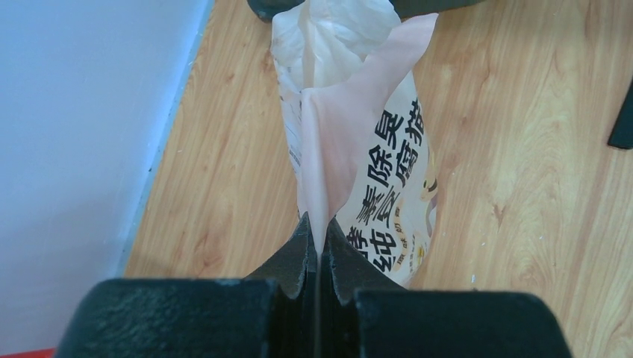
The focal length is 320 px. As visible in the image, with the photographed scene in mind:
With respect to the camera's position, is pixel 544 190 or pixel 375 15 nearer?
pixel 375 15

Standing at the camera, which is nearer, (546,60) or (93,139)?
(546,60)

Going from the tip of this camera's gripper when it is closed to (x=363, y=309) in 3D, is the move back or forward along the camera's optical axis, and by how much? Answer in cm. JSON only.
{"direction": "back", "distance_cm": 11.5}

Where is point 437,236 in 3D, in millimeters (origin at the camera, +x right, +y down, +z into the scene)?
(129, 61, 361)

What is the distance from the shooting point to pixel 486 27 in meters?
0.382

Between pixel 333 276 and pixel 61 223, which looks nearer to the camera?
pixel 333 276

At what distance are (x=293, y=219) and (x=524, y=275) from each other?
0.268m

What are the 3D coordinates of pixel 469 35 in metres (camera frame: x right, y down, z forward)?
(0.179, -0.178, 0.388)

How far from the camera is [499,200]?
345 millimetres

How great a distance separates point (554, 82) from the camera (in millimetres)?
346

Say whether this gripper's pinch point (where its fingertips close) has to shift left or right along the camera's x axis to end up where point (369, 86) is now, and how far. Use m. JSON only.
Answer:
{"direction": "right", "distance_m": 0.019}

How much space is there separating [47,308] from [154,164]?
0.257m

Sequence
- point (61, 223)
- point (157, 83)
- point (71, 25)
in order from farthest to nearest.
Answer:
point (157, 83)
point (61, 223)
point (71, 25)

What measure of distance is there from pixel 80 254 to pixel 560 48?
0.696 m

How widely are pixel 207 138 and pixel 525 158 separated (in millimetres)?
434

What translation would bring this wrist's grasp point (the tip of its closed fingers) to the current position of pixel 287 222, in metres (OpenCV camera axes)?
(-0.046, 0.037, 0.282)

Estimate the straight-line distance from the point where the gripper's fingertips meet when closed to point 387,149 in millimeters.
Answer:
71

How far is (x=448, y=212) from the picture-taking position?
0.361 meters

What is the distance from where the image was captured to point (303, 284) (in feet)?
0.237

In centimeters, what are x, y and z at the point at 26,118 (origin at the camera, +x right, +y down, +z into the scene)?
(-36.3, -7.8, 39.2)

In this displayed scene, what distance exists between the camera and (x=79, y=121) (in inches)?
17.49

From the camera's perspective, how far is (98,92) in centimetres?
45.7

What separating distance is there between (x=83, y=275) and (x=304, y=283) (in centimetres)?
57.7

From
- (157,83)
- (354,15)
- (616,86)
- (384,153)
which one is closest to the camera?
(354,15)

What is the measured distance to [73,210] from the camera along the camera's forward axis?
46.5cm

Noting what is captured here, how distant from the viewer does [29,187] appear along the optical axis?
412 millimetres

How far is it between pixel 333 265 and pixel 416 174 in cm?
15.7
